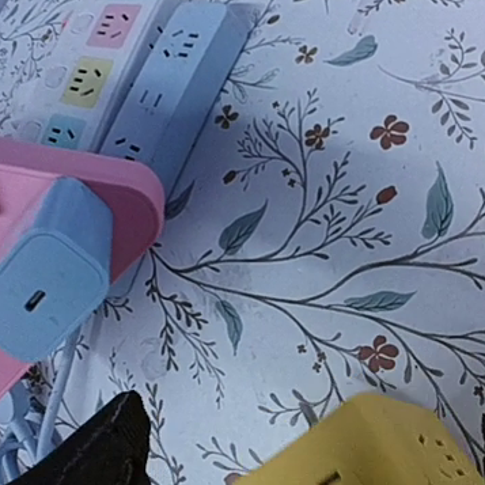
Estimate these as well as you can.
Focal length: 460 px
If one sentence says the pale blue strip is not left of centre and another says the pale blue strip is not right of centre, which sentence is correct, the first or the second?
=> the second
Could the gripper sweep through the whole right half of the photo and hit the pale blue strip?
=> no
